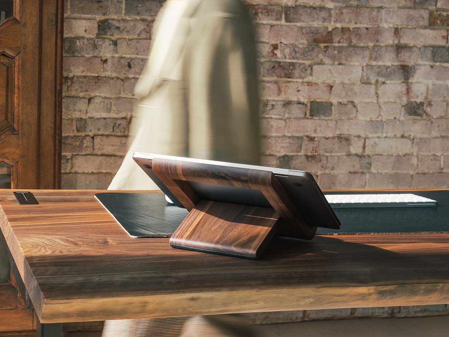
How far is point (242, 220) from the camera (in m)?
1.517
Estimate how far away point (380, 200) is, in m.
1.984
